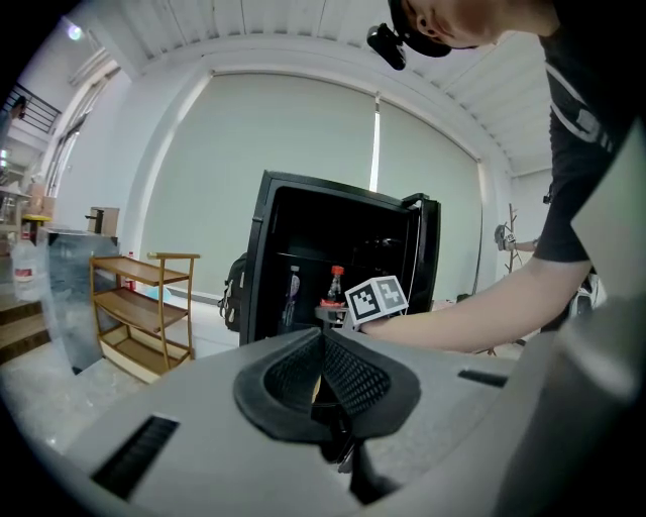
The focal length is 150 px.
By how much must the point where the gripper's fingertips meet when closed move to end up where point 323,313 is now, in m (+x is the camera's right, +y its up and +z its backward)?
(-0.004, -0.075, -0.221)

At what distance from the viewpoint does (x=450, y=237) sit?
1331 mm

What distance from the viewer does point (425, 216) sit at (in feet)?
0.983

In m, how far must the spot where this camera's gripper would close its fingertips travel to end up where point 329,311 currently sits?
0.216

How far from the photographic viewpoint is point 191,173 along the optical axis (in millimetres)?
841

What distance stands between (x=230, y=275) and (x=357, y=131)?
1467 mm

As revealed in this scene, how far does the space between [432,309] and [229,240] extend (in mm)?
1917

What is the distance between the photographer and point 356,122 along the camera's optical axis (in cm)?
107.2

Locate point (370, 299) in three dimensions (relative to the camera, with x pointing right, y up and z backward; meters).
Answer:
(0.082, -0.071, -0.241)

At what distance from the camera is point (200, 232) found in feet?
2.927

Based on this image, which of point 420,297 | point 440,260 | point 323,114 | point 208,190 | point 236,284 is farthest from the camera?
point 440,260

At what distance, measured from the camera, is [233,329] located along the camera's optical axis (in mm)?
733

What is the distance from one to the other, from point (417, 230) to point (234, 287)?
835 mm

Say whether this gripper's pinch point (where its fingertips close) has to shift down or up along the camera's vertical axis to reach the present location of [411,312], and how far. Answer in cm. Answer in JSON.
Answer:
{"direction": "down", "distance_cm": 7.3}

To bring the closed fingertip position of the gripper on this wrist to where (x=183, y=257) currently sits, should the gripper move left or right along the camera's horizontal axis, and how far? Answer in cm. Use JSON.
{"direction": "left", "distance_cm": 70.0}

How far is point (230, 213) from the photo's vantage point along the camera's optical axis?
929 mm

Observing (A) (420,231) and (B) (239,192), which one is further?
(B) (239,192)

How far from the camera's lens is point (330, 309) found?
1.048 feet

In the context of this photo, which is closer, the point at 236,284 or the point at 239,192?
the point at 236,284

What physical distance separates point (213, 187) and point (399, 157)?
1559mm

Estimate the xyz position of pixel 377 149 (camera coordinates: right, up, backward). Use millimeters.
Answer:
(478, 925, -1118)

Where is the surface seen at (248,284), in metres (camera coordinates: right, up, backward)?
(-0.149, -0.057, -0.292)

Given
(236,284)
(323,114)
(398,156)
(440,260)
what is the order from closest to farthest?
(236,284)
(323,114)
(398,156)
(440,260)

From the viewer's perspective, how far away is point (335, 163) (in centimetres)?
105.4

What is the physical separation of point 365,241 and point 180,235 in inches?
48.30

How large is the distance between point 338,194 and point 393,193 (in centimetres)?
109.2

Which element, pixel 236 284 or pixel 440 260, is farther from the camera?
pixel 440 260
